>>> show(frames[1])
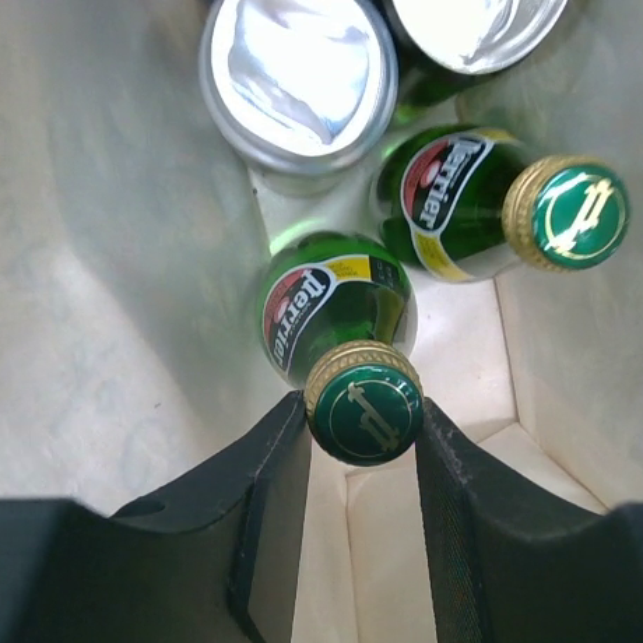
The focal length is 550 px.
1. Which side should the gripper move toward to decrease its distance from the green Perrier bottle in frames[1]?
Right.
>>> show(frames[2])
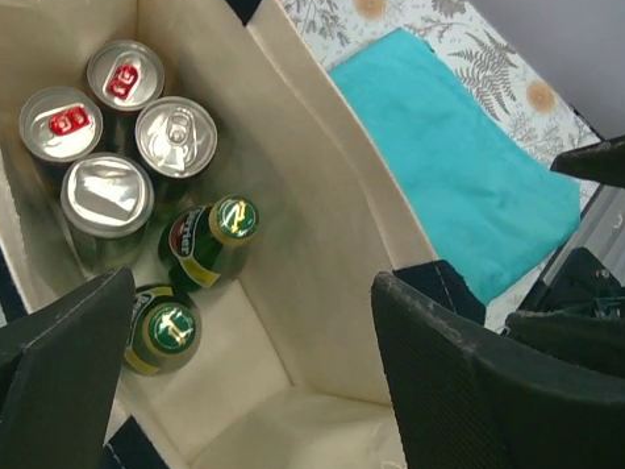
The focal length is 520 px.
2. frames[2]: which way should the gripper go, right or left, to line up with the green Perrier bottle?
Left.
